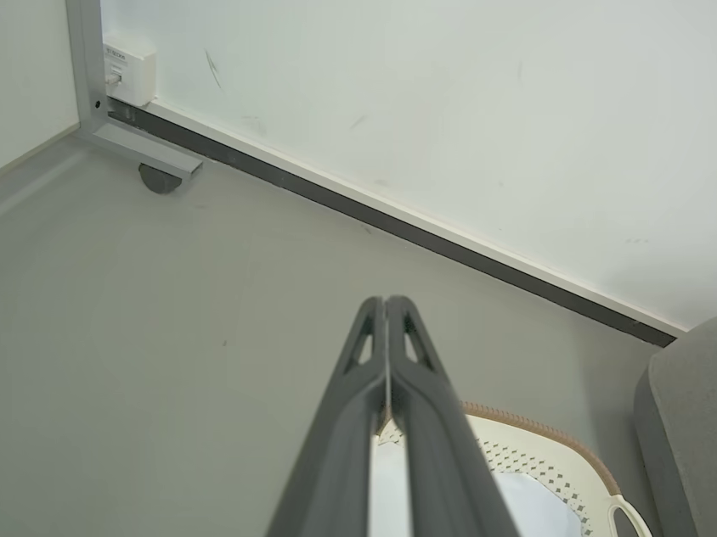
> What's the camera's distance to the point at (583,331) in m?
Around 0.855m.
> Distance to the point at (239,182) exceeds distance to the point at (672,22) by how much in m?
The point at (239,182) is 0.281m farther back.
> The point at (318,289) is how far from the camera in m?
0.699m from the camera.
> How far away from the viewer does the point at (711,12) sit in m?
The point at (711,12) sits about 0.520m away.
> Depth of the point at (532,109) from the viewer in m?
Estimated at 0.655m.
> How far into the scene is the point at (274,117), counting from the camera in m?
Close to 0.763m.
> Could you work out the distance between the point at (672,22) and the point at (711,12) in m?
approx 0.048m
